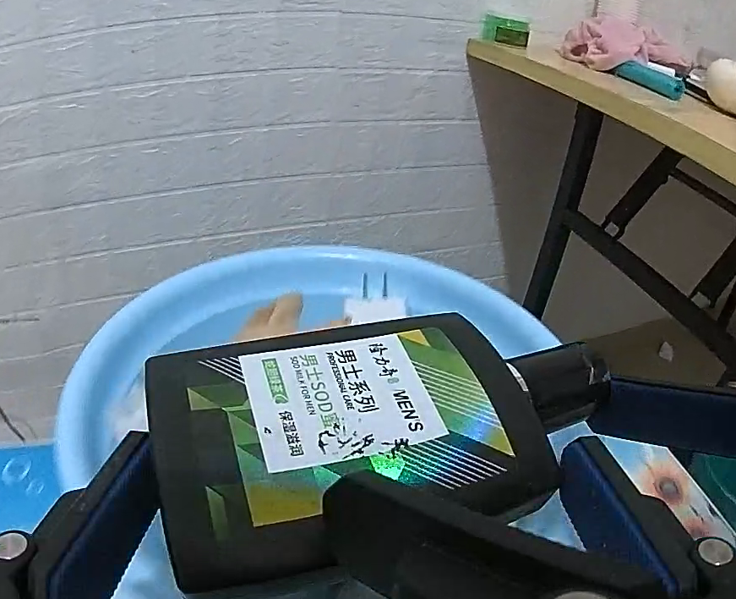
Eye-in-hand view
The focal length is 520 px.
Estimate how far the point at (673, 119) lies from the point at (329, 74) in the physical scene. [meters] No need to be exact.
0.43 m
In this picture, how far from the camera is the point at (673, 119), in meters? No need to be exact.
0.39 m
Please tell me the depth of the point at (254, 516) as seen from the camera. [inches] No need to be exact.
4 in
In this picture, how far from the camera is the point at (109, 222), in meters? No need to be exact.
0.64 m
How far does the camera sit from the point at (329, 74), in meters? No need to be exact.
0.63 m
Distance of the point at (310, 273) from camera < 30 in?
yes
